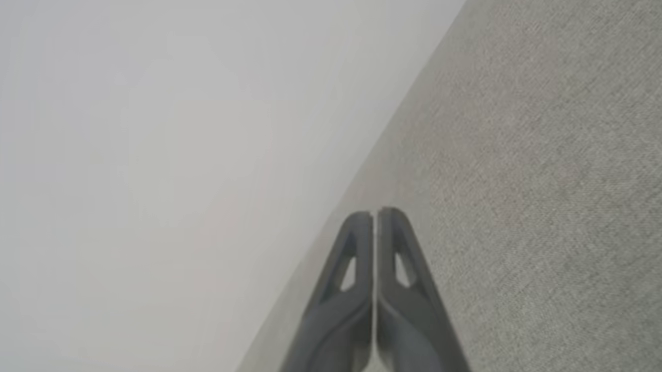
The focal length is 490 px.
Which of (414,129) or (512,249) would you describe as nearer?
(512,249)

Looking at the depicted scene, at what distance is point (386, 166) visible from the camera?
15.92 inches

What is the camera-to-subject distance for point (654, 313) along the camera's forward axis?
0.15 metres

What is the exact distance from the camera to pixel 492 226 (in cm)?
23.5

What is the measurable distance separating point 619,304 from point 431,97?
0.735 ft

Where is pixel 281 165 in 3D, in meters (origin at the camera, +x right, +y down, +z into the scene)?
(-0.067, -0.028, 0.676)

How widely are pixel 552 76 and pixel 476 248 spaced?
0.09 metres

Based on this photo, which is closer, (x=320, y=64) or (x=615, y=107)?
(x=615, y=107)

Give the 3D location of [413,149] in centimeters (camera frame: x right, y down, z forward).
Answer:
(6.1, -2.6, 35.6)

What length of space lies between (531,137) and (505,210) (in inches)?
1.46

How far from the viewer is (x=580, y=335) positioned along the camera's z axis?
17.4cm

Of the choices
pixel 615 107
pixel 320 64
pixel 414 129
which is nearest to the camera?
pixel 615 107

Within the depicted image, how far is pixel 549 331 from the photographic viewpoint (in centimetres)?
18.7

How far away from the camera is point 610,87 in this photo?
0.19 m

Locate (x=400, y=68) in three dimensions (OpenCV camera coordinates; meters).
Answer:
(0.087, -0.147, 0.600)

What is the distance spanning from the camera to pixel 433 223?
287 millimetres

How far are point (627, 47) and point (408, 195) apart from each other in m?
0.17

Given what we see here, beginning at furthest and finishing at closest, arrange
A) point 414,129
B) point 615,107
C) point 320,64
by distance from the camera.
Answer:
point 320,64
point 414,129
point 615,107

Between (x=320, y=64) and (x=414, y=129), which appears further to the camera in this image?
(x=320, y=64)

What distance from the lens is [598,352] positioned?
0.17 m

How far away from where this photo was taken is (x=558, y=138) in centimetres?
21.0

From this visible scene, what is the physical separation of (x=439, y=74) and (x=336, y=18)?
0.797 ft

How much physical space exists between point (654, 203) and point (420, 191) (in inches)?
6.65
